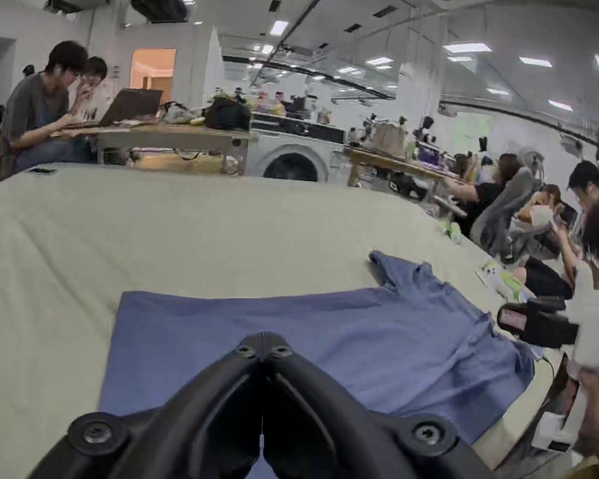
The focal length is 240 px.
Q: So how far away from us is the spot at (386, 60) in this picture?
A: 586.3 cm
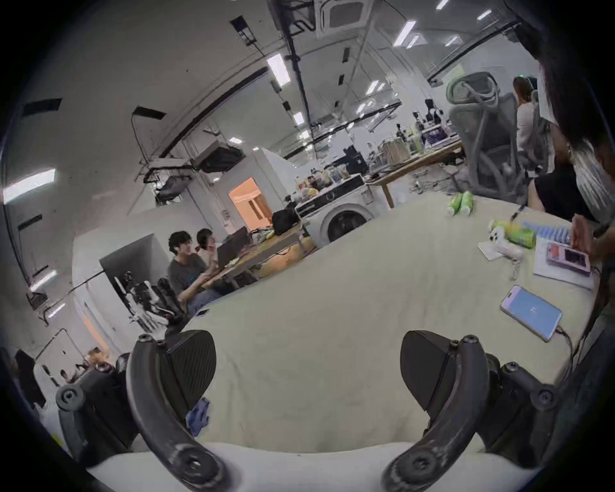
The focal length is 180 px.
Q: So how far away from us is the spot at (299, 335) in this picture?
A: 52.4 cm
